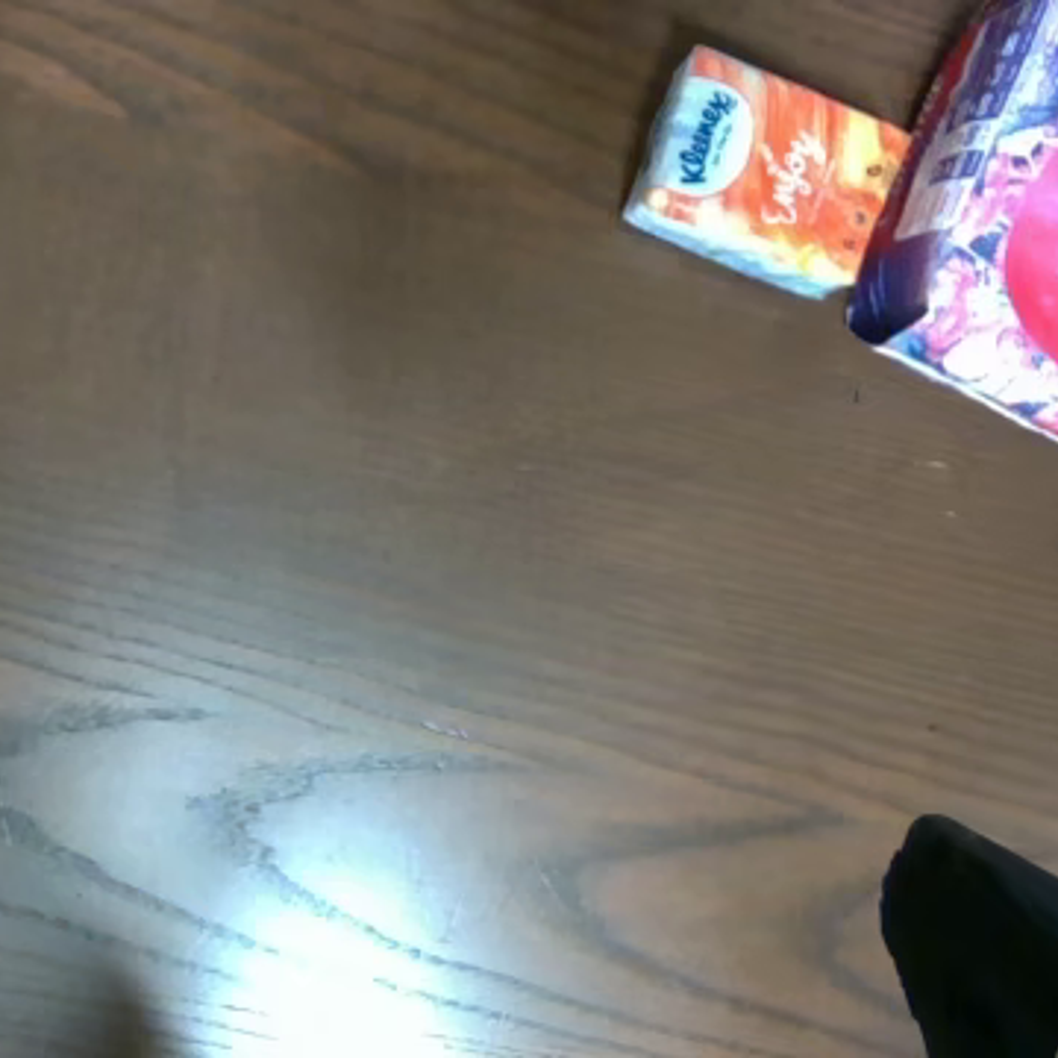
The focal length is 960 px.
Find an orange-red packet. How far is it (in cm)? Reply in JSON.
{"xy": [762, 189], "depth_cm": 29.0}
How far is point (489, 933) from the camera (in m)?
0.33
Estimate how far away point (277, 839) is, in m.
0.32
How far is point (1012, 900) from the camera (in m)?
0.08
